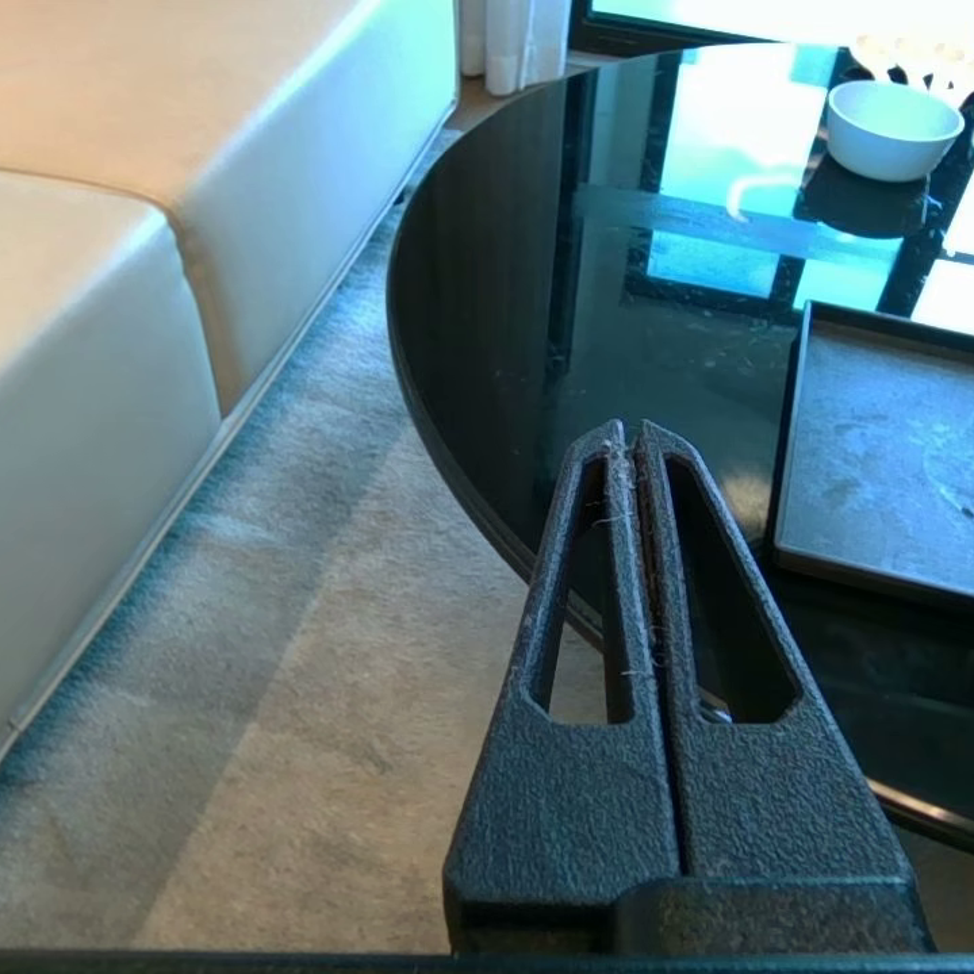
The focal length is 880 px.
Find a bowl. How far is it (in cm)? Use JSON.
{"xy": [893, 126], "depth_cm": 85.1}
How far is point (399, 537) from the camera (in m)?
1.046
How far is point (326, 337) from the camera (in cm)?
129.1
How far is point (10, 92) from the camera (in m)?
0.862
